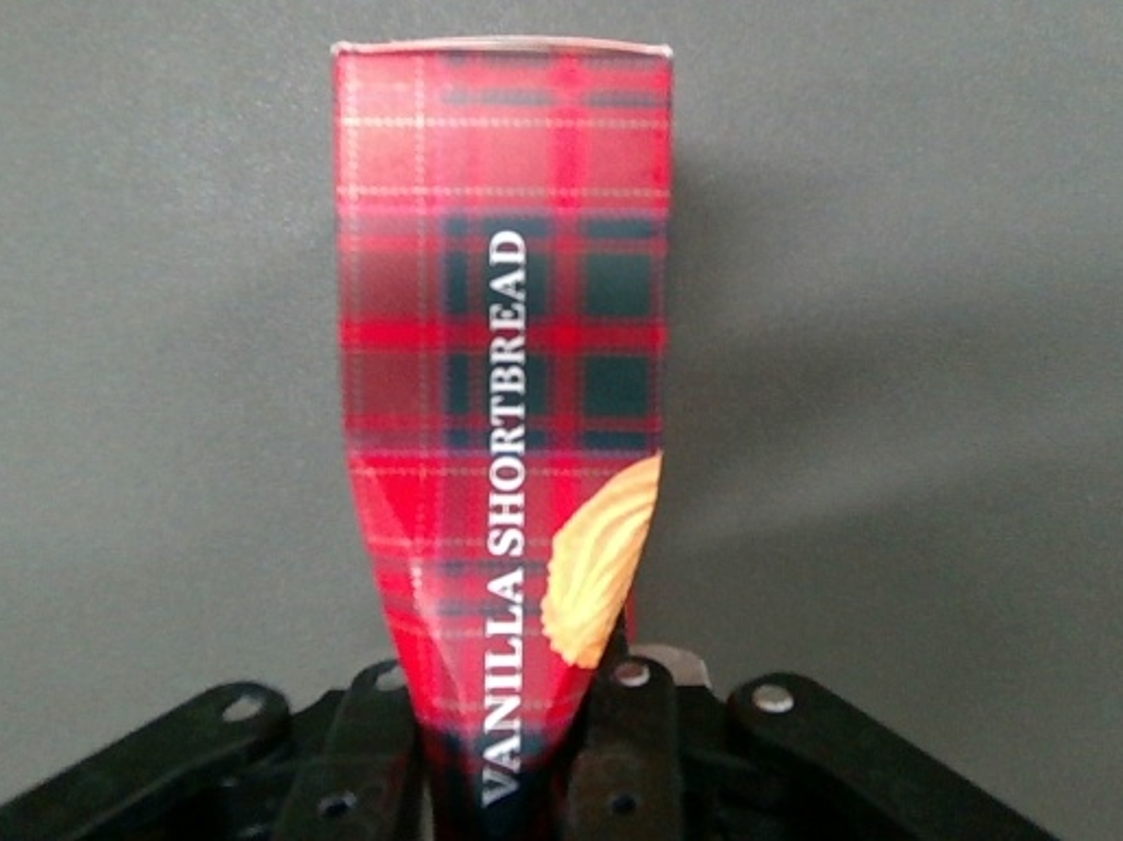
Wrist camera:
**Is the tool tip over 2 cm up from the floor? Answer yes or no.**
Yes.

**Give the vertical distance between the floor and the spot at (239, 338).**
It's 0.0 cm up.

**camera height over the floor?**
The camera is at 20.2 cm.

